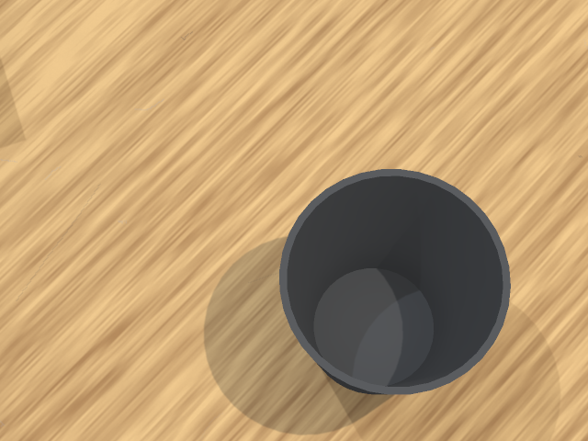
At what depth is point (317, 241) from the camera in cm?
47.7

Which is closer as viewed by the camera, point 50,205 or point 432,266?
point 432,266

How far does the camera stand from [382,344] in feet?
1.750

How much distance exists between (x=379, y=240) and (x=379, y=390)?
0.102m

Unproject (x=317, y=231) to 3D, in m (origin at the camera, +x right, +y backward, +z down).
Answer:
(0.010, -0.469, 0.005)

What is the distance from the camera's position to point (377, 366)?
1.740ft

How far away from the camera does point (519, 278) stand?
547 millimetres

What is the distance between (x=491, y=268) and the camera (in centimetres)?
45.1

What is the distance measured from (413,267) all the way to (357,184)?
8.9 cm

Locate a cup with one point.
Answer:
[394,282]

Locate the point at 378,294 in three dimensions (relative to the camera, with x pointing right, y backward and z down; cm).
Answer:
(4.1, -54.0, 3.6)

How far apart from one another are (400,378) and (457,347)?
0.199 ft

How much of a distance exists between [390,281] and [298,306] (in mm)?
83

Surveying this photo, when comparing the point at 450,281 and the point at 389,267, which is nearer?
the point at 450,281

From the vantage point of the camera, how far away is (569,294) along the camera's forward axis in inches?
21.48

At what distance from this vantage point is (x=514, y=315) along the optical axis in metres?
0.542

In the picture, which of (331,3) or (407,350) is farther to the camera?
(331,3)

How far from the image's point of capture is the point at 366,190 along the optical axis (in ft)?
1.509
